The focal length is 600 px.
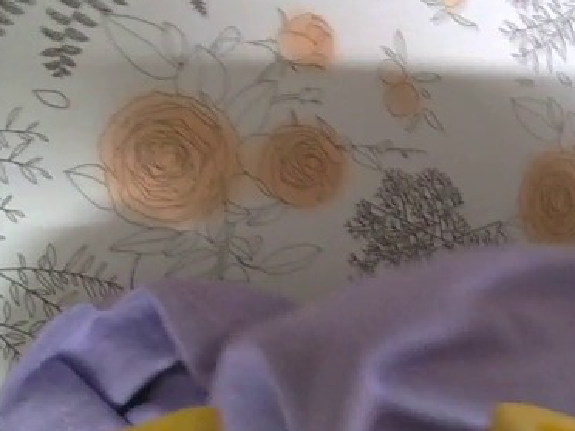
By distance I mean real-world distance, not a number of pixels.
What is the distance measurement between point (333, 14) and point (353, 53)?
0.01 metres

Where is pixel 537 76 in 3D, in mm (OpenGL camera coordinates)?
(95, 53, -220)

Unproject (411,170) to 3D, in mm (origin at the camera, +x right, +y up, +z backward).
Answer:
(43, 16, -206)

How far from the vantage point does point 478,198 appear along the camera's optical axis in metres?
0.21

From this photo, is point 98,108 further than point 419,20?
No

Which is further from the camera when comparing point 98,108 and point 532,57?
point 532,57

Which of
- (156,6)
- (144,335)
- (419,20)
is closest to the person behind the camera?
(144,335)

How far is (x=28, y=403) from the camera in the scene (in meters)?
0.17

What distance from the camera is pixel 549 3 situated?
0.22m

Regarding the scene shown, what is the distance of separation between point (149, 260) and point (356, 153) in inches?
2.93

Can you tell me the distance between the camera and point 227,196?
18.9 cm

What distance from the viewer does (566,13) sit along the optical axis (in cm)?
22.3

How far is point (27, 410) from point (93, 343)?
2.7cm

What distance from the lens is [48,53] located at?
0.17 metres

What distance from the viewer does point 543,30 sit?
22.0 centimetres

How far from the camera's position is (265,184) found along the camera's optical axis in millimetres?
192

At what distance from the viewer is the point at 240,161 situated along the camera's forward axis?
0.623ft

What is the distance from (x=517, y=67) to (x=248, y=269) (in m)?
0.12

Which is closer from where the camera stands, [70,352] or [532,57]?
[70,352]

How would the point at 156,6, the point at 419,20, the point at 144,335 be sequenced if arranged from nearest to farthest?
the point at 144,335, the point at 156,6, the point at 419,20

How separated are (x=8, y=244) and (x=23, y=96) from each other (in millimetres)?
41

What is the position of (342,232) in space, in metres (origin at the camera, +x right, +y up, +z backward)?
(0.019, -0.006, -0.200)

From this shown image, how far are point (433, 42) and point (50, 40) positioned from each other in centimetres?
12.2
